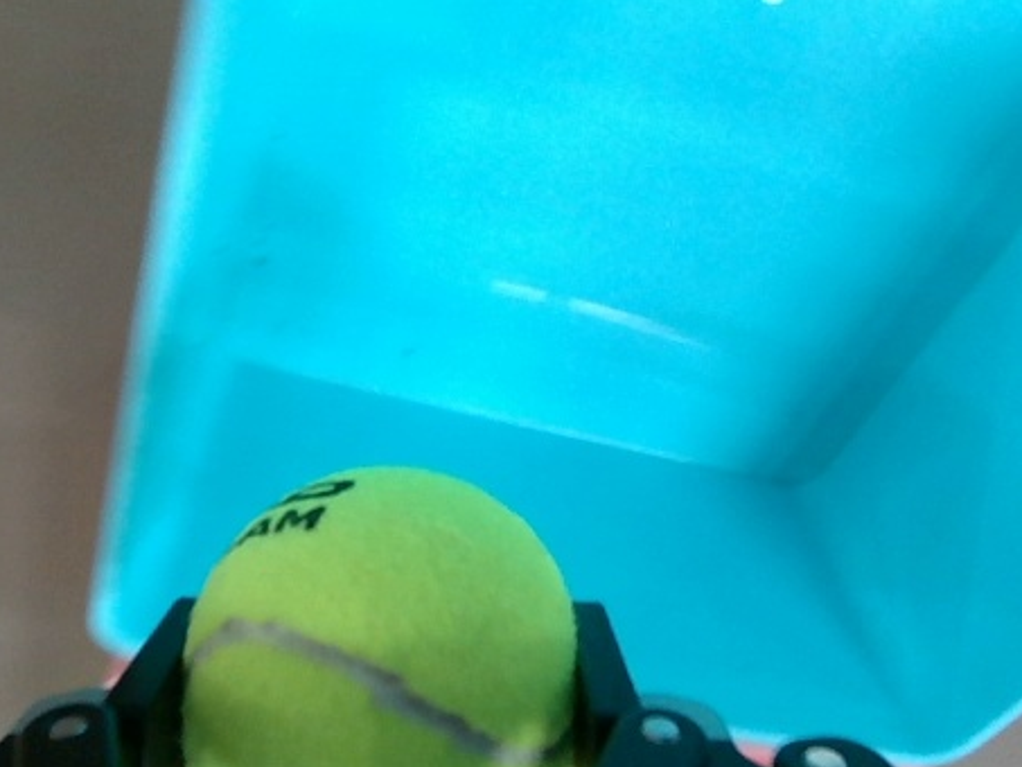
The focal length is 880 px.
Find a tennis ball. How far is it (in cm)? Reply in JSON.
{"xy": [384, 630], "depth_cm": 11.9}
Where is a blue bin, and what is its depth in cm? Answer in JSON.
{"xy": [664, 161], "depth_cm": 24.4}
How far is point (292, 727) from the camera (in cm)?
11.7
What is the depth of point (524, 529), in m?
0.14
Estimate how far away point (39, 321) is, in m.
0.26
